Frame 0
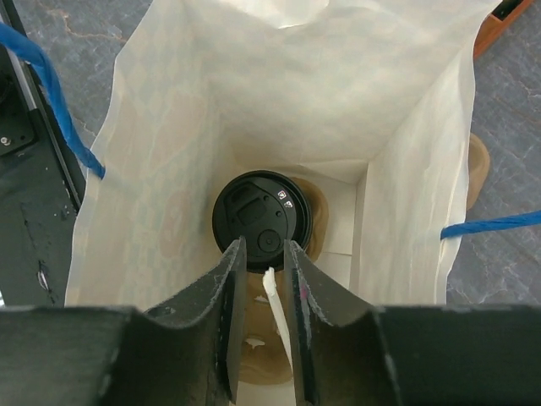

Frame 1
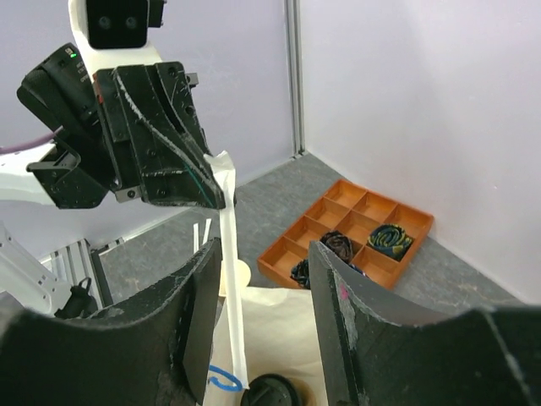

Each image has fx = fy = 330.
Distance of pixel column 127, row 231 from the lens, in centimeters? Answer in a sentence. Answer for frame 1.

It's about 96.5 centimetres away.

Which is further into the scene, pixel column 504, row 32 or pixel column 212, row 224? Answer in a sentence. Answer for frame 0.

My answer is pixel column 504, row 32.

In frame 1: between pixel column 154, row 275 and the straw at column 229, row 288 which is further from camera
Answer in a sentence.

Pixel column 154, row 275 lies farther out.

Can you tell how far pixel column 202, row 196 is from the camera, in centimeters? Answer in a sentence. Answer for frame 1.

It's roughly 21.3 centimetres from the lens.

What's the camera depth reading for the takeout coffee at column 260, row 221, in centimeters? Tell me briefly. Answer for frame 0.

27.6 centimetres, roughly.

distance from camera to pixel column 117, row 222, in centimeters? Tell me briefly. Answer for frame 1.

94.4 centimetres from the camera.

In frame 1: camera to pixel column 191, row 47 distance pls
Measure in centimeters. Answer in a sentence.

It's about 79.0 centimetres away.

